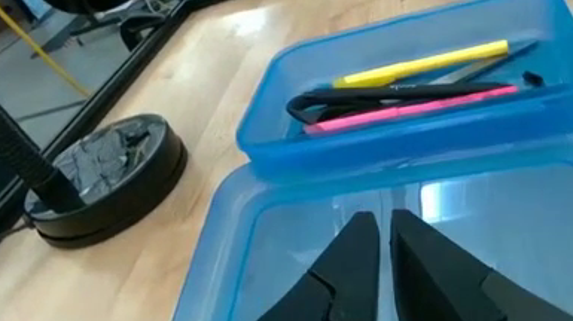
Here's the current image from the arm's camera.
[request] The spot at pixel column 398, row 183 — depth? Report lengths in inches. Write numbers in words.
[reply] Eleven inches
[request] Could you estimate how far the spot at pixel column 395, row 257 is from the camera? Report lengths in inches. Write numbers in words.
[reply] Four inches
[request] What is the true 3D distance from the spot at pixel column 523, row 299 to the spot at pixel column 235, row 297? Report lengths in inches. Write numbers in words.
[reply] Eight inches
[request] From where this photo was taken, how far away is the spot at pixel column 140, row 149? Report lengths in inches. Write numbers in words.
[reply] Fifteen inches
